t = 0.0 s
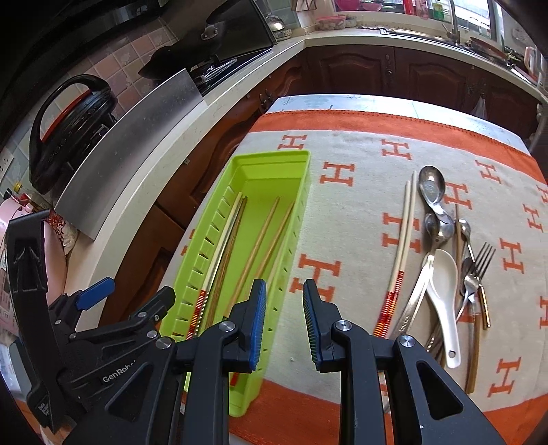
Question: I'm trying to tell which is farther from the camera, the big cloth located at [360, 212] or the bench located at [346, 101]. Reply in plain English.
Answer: The bench, I'd say.

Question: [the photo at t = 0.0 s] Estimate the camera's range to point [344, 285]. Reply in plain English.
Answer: The camera is 20.6 cm from point [344, 285].

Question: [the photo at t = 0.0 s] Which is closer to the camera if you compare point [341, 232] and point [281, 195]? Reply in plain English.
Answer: Point [341, 232] is in front.

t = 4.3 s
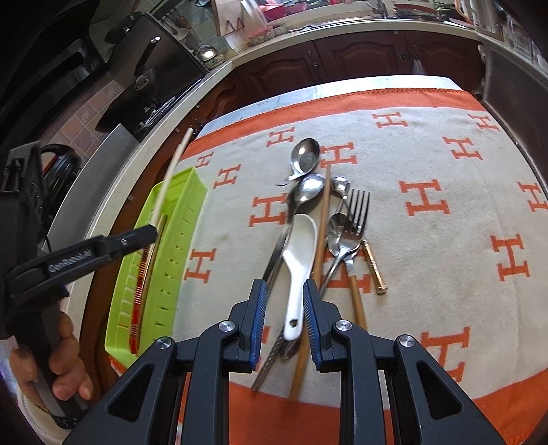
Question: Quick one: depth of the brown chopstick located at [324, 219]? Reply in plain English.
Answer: Looks like 19.8 cm.

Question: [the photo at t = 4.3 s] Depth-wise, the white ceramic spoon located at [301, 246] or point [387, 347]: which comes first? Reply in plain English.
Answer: Point [387, 347] sits closer.

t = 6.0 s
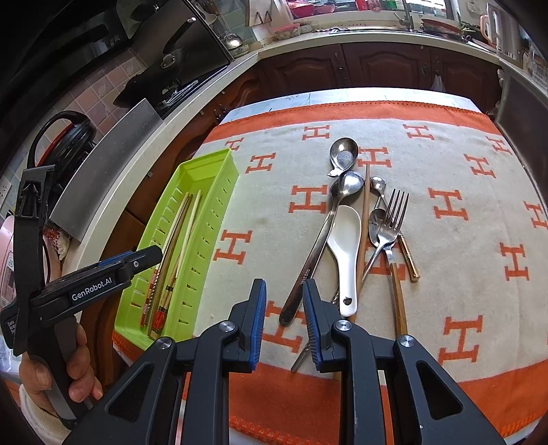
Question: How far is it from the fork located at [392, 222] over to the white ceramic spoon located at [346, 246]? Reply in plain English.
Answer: roughly 5.7 cm

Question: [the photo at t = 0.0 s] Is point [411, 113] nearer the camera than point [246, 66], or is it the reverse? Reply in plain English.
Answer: Should be point [411, 113].

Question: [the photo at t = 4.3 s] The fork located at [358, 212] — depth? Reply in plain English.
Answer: It's 19.6 cm away.

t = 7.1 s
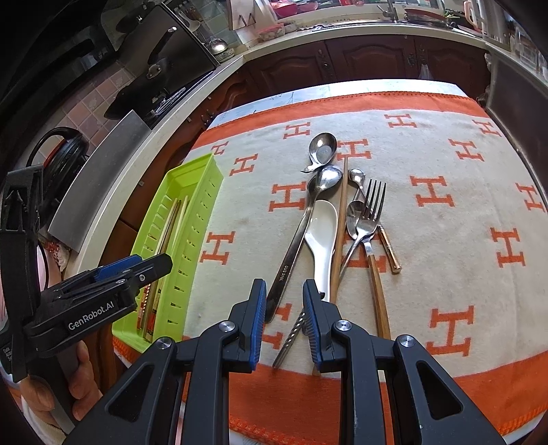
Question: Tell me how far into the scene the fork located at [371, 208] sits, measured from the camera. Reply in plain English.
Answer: The depth is 20.4 cm.

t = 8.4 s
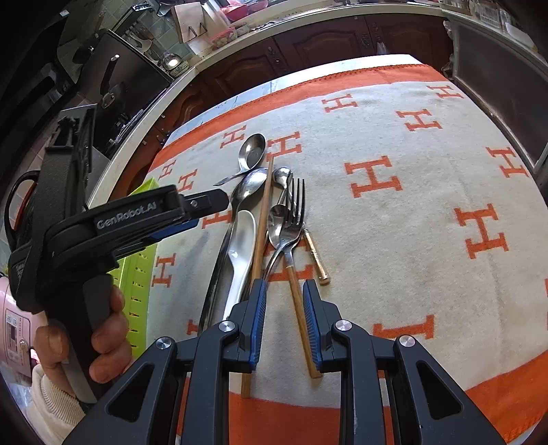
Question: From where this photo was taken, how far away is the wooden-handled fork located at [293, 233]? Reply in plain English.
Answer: Maybe 18.4 cm.

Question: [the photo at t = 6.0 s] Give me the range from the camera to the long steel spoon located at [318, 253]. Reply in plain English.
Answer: The depth is 21.4 cm.

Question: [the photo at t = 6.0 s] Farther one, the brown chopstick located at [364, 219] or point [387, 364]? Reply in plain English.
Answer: The brown chopstick located at [364, 219], I'd say.

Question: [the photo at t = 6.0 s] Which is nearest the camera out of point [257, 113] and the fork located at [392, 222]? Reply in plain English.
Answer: The fork located at [392, 222] is in front.

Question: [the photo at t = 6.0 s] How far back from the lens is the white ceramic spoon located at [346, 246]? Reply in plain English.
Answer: That's 20.3 cm.

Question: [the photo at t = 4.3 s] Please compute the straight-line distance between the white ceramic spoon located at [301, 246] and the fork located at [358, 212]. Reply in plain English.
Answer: About 6.5 cm apart.

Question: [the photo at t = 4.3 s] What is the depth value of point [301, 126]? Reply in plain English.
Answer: Roughly 31.4 cm.

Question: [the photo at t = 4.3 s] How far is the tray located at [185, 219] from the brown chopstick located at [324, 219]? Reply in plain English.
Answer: About 19.2 cm apart.

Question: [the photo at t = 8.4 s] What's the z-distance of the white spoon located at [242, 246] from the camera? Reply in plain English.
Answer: Somewhere near 19.6 cm.

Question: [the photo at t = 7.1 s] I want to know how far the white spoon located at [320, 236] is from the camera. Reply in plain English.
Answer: It's about 21.3 cm away.

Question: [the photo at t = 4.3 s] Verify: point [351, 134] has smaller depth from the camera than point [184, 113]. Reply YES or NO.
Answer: YES.

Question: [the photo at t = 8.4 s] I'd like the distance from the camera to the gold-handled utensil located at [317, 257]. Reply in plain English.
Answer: Around 16.5 cm.

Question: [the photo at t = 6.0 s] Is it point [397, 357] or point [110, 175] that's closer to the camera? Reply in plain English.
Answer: I'd say point [397, 357].

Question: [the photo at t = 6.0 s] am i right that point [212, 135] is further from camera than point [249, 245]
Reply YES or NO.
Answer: YES.

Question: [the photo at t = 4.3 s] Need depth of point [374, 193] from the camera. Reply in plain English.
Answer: The depth is 20.2 cm.

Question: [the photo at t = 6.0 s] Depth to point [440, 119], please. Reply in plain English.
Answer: The depth is 25.8 cm.

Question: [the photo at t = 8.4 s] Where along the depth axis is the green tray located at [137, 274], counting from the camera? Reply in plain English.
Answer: Roughly 22.8 cm.

